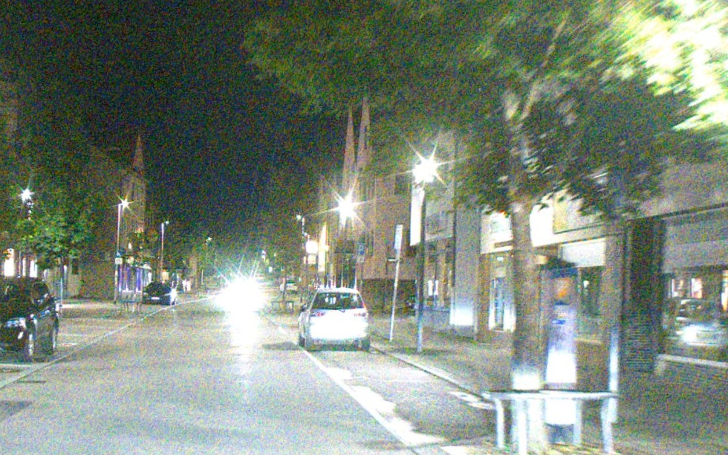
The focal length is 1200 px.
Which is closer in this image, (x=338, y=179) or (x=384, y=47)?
(x=384, y=47)

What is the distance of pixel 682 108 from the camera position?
1182 cm

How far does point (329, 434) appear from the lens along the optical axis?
44.3ft

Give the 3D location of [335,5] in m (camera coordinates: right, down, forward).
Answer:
(-0.31, -2.19, 12.57)

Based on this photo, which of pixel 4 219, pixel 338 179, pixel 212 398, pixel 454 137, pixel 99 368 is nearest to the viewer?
pixel 454 137

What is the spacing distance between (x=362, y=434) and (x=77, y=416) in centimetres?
376

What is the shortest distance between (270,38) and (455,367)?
1179cm

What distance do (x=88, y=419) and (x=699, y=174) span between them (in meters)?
10.6

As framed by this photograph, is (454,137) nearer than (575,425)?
No

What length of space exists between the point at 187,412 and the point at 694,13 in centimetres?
812

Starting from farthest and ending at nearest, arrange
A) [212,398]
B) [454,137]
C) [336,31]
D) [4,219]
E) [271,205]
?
[271,205] > [4,219] > [212,398] > [454,137] > [336,31]

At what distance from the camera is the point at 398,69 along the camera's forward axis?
1518 cm

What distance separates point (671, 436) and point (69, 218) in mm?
35972

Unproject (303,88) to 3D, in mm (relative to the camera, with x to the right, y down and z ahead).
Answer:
(-739, -1596, 14586)

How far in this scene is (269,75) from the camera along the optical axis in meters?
14.1

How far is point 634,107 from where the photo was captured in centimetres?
1230

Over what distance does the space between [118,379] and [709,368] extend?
968cm

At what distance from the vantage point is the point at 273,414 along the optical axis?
1543cm

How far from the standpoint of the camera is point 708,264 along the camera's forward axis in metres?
19.5

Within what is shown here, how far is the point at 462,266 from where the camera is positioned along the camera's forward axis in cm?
3939

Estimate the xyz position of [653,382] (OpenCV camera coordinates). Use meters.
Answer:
(4.78, 2.46, 20.28)

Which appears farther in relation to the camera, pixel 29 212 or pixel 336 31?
pixel 29 212

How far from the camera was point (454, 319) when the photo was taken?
39.3 meters
